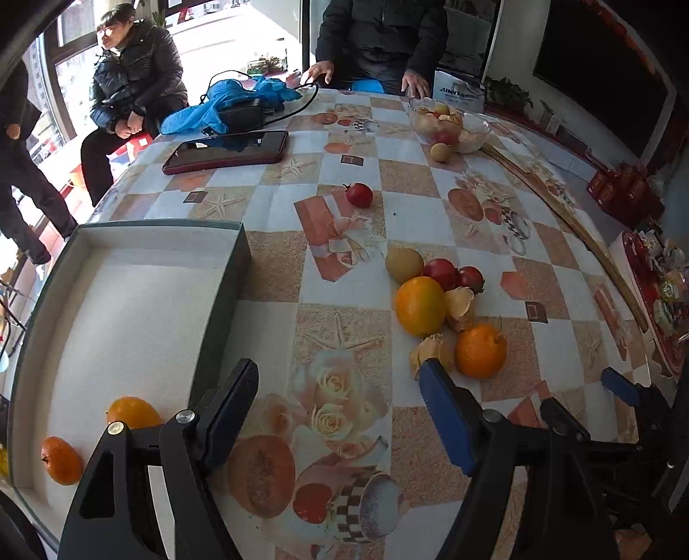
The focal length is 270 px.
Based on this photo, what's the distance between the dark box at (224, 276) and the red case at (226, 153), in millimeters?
206 millimeters.
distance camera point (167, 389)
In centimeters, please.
13.8 centimeters.
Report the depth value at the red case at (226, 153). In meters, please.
0.266 meters.
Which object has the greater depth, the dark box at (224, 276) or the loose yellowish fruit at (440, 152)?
The loose yellowish fruit.
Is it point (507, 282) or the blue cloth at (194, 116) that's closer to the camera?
Point (507, 282).
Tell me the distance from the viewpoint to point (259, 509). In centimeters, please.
10.9 centimeters.
